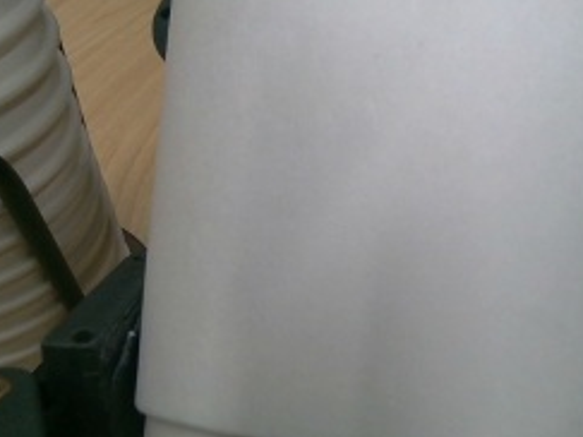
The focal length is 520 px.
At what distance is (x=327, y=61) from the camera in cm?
5.9

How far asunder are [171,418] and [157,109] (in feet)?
0.98

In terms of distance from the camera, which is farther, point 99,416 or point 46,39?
point 46,39

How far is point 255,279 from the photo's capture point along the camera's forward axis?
0.06 metres

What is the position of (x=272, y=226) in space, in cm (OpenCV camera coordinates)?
(-0.2, 0.1, 6.1)

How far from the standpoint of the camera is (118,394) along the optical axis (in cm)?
7.1

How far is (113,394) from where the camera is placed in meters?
0.07

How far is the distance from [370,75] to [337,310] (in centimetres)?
2.6

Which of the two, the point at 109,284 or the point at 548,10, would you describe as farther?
the point at 109,284

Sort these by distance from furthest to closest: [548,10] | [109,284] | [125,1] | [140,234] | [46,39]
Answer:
[125,1] > [140,234] > [46,39] > [109,284] > [548,10]

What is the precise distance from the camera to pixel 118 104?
1.117ft

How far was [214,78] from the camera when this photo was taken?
6.5 cm

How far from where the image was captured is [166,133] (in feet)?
0.23

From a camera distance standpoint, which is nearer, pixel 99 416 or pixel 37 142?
pixel 99 416

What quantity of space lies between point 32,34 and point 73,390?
0.326 ft

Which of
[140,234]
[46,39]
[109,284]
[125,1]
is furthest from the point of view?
[125,1]

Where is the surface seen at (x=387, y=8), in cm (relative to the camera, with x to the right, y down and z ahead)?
(1.1, -2.3, 5.7)

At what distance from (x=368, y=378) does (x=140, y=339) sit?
0.04m

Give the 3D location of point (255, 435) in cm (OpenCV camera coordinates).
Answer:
(-0.4, 2.5, 6.0)

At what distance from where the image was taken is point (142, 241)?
0.866ft

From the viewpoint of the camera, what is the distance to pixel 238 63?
6.3 centimetres

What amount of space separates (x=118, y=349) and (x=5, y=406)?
15 mm

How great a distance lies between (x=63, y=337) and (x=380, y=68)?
5.4 centimetres
